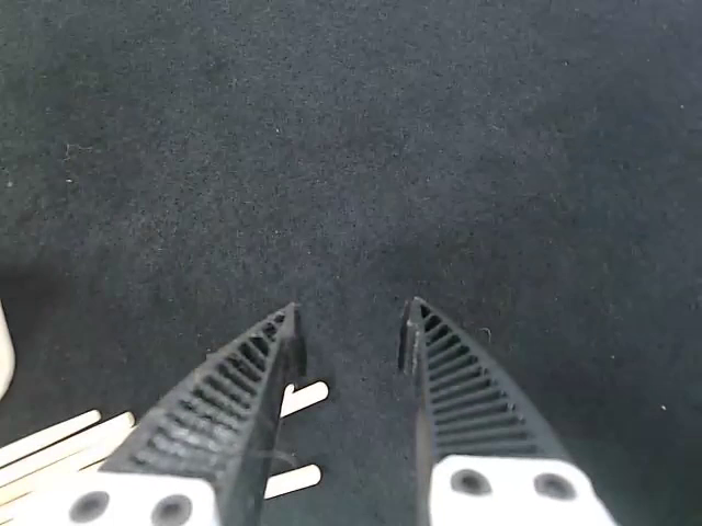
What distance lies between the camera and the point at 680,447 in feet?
0.498

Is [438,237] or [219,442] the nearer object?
[219,442]

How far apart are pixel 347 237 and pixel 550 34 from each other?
114 mm

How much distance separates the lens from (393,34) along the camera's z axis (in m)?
0.208

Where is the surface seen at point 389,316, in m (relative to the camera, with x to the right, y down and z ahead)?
(0.016, 0.021, 0.176)

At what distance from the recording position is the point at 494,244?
0.177 metres

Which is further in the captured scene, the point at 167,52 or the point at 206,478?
the point at 167,52

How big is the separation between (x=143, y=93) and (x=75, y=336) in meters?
0.107

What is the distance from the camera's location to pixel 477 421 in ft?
0.299

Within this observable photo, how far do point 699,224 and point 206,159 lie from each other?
0.598 feet

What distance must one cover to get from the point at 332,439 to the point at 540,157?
125 mm

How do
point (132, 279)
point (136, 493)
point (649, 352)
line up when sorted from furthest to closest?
point (132, 279) > point (649, 352) > point (136, 493)

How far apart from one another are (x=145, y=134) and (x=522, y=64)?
157mm

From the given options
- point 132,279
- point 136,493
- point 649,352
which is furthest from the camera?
point 132,279

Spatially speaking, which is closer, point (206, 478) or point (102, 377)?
point (206, 478)

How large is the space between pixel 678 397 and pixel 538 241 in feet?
0.211

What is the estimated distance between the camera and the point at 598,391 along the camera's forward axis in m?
0.159

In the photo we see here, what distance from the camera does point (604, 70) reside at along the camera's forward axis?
0.189 m

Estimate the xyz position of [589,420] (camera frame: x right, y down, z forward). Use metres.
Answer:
(0.077, 0.052, 0.157)

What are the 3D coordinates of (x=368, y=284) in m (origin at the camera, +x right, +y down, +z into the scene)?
(0.008, 0.010, 0.180)

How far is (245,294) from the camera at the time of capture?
186 mm

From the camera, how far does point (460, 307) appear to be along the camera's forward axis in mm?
173

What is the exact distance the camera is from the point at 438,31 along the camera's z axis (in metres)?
0.205
